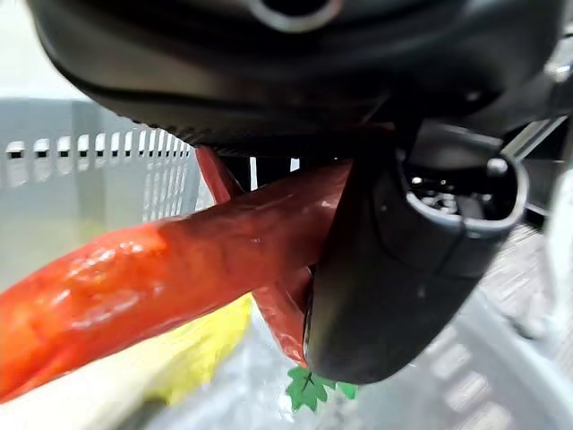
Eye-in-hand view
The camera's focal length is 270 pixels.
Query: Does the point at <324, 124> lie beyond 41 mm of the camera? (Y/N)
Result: Y
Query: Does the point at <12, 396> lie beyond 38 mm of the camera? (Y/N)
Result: Y
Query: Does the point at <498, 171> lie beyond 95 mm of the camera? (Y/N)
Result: N
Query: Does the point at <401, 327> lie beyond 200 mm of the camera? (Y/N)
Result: N
